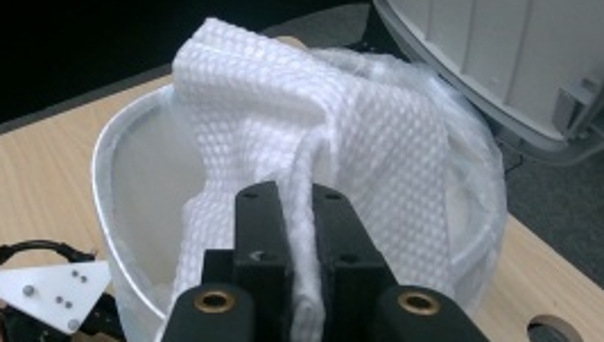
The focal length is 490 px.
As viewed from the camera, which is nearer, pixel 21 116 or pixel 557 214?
pixel 21 116

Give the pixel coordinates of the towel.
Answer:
(302, 107)

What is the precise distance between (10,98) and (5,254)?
1.125 metres

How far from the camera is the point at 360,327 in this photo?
81 mm

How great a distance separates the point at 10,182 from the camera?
0.533 meters

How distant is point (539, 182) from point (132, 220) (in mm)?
1557

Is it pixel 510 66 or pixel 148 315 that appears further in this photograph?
pixel 510 66

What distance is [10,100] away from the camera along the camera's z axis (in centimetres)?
126.2

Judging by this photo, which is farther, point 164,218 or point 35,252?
point 35,252

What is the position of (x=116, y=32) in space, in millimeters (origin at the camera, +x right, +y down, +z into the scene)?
(-525, -392, 1342)

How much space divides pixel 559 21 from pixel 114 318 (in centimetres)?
34.8

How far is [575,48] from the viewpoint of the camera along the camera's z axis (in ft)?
0.679

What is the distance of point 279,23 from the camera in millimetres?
1947

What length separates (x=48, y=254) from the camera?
0.477m

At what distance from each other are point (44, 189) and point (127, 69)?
1.003m

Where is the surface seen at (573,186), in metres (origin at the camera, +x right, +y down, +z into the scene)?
(0.817, 0.050, 1.612)

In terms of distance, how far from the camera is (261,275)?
3.10 inches

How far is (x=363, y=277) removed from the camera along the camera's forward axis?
0.260ft
